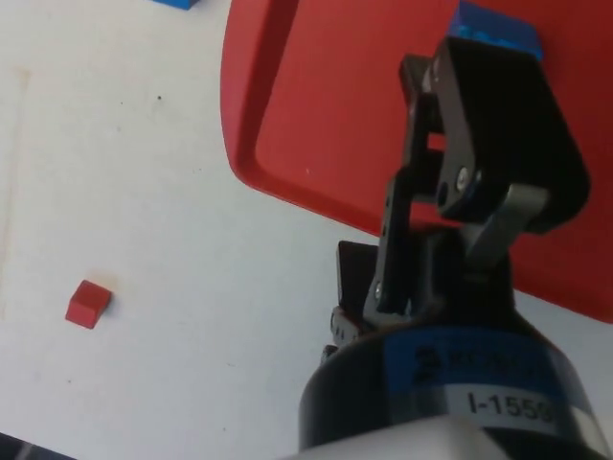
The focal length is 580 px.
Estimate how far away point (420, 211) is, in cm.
44.3
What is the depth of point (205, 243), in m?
0.515
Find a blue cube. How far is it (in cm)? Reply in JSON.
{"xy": [498, 33], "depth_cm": 33.0}
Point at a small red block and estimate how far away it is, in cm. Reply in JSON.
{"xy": [89, 303], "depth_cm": 55.1}
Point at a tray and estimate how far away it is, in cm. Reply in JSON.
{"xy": [326, 96], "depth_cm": 41.1}
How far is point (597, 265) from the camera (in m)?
0.458
